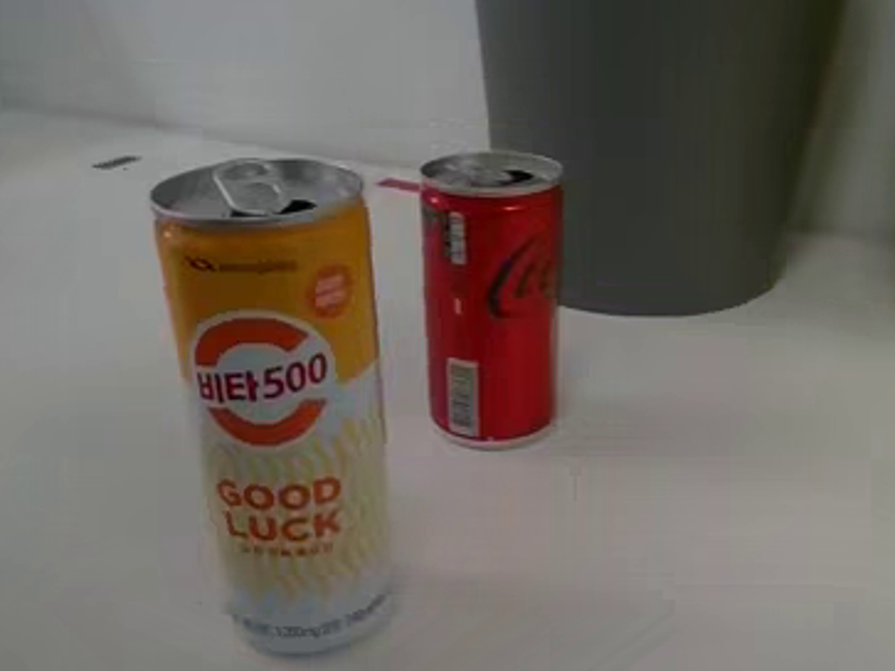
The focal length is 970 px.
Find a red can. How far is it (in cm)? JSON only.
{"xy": [491, 297], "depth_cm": 34.8}
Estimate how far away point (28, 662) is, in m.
0.287
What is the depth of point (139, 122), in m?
0.898
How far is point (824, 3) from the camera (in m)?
0.436
